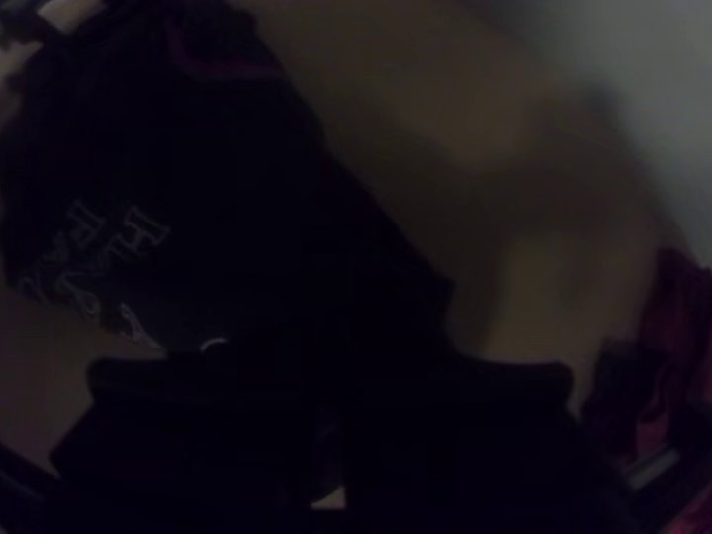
Camera-to-spot at [513, 122] range in cm? Roughly is fine. Don't use digits. twenty-eight centimetres
Camera-to-spot at [594, 337] range in cm? Roughly is fine. Don't use digits. twenty-three centimetres
Camera-to-spot at [301, 64] range in cm? Roughly is fine. Don't use digits. twenty-seven centimetres
